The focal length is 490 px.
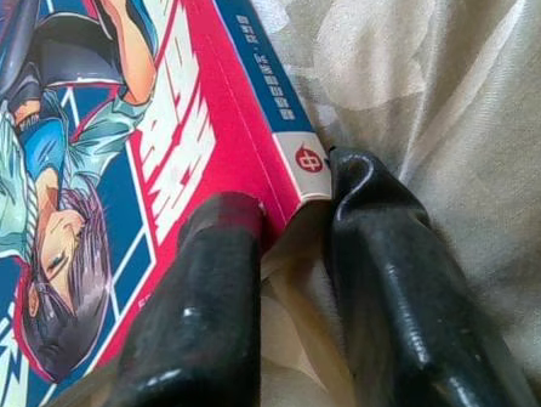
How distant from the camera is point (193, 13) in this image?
128 millimetres

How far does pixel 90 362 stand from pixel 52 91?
0.109 metres

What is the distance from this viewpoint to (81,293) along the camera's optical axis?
158 millimetres

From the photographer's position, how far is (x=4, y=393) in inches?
6.76

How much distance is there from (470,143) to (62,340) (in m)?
0.141

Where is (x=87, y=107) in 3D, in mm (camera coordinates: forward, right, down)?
(176, -66, -34)

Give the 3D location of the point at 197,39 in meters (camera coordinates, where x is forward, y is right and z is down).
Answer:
(0.126, -0.019, -0.042)

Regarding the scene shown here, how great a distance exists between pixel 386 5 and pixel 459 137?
3.3cm

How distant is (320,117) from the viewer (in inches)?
3.78

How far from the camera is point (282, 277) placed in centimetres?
9.9

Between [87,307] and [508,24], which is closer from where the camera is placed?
[508,24]

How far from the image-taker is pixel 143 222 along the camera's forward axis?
0.141 meters

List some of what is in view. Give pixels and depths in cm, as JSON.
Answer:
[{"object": "comic book", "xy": [86, 160], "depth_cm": 17.1}]

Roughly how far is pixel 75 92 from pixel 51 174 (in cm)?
3.2

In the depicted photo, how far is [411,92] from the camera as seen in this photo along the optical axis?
90 millimetres

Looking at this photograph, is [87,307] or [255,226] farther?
[87,307]

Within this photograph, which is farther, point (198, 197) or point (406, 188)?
point (198, 197)

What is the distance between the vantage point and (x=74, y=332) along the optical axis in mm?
157
